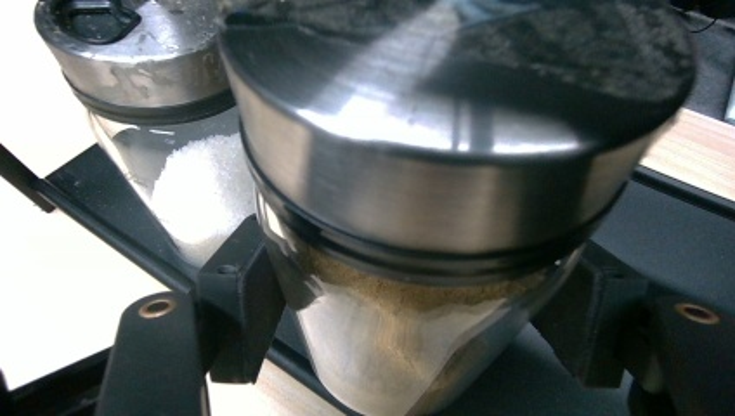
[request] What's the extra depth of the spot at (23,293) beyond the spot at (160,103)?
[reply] 8.3cm
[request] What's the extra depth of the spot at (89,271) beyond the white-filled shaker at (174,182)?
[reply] 6.1cm
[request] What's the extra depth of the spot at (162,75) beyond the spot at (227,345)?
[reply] 3.5cm
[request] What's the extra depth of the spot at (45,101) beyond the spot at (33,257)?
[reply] 7.2cm
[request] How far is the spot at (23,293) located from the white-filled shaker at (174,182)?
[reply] 13.0cm
